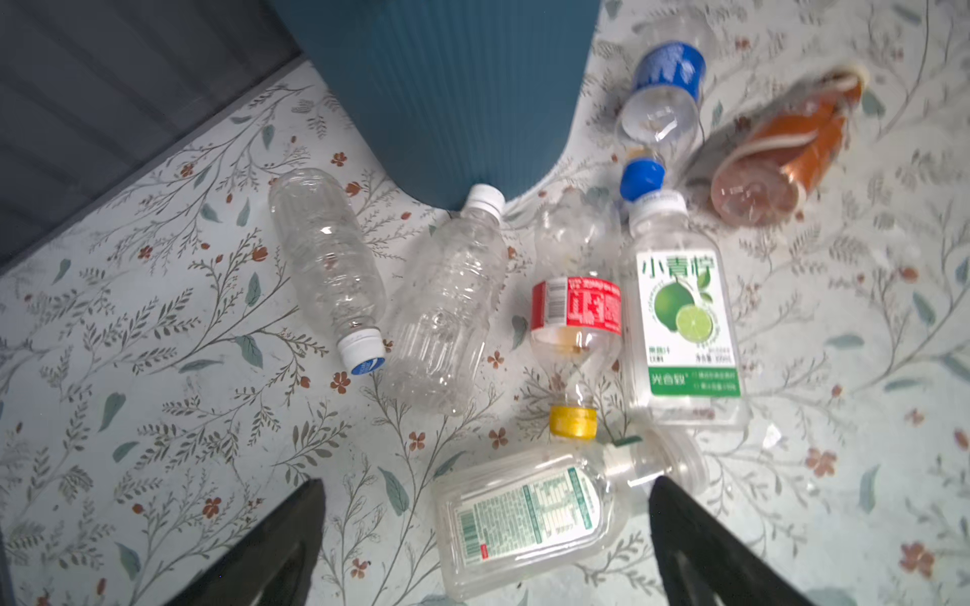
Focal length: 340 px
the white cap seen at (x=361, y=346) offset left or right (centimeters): 8.5 to the left
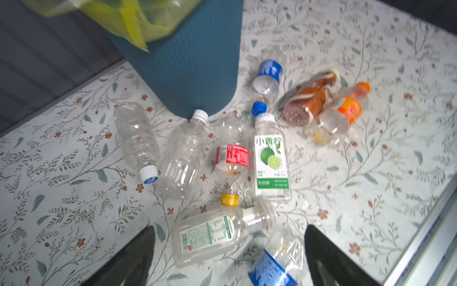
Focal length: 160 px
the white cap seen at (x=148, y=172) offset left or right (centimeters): 14.1 to the left
